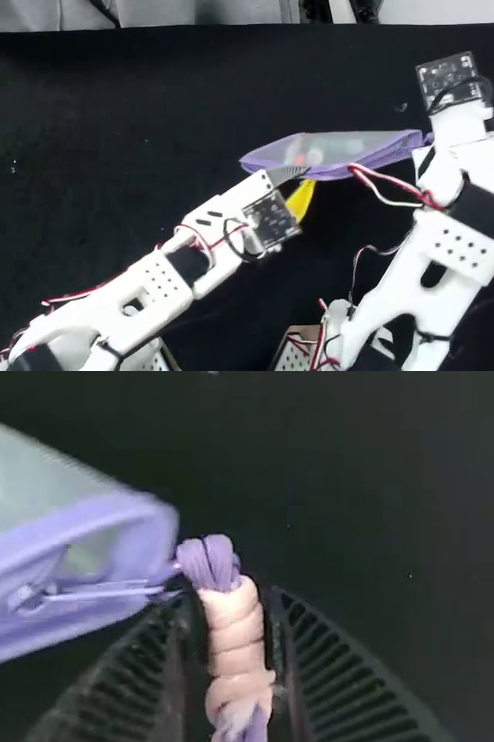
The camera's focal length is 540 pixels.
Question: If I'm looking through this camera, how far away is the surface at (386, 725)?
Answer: approx. 9.3 cm

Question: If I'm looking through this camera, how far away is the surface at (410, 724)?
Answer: approx. 9.4 cm

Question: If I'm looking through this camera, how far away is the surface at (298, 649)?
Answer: approx. 11.5 cm

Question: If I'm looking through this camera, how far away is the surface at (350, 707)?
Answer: approx. 9.8 cm

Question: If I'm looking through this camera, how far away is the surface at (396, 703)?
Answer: approx. 9.8 cm

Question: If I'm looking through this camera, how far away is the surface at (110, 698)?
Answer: approx. 10.0 cm

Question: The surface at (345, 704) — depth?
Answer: approx. 9.8 cm

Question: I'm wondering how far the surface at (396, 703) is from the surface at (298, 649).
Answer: approx. 2.4 cm

